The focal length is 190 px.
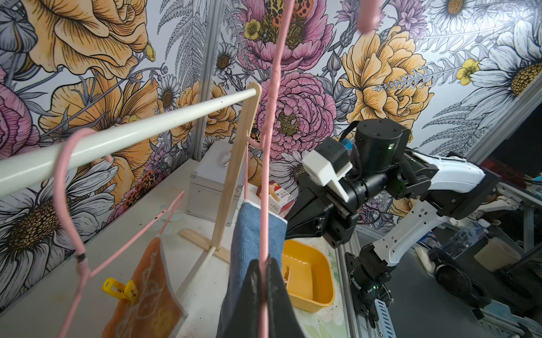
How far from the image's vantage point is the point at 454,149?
0.70m

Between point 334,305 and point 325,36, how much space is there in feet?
2.61

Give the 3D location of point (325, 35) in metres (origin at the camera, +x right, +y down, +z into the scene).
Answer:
(0.202, -0.402, 0.637)

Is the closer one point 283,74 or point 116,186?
point 116,186

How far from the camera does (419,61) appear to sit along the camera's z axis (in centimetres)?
61.5

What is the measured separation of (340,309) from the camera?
0.55 metres

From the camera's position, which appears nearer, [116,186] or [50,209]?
[50,209]

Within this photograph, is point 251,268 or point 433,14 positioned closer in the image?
point 251,268

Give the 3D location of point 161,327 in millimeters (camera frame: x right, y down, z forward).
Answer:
(-200, 297, 365)

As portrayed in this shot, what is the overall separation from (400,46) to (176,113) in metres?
0.74

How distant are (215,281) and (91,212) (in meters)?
0.35

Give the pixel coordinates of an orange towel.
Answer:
(146, 293)

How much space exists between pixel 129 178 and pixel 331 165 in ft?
1.96

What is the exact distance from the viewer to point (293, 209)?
0.906 feet

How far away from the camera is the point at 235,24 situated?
67.5cm

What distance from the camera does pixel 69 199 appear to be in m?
0.41

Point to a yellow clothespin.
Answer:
(120, 289)

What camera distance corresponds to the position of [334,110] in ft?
2.39

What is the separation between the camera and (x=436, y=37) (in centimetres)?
58.2
